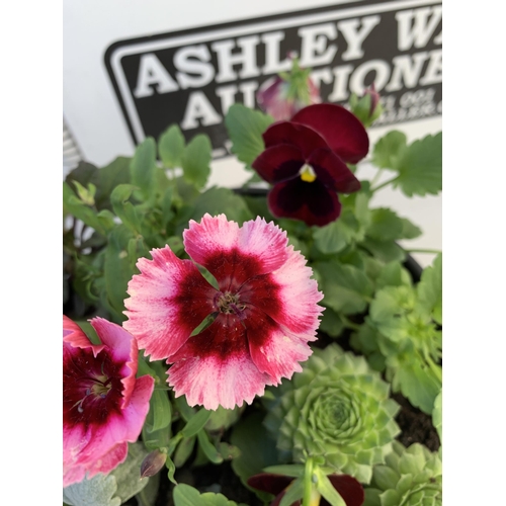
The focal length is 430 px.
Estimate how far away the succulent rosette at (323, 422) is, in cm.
13.0
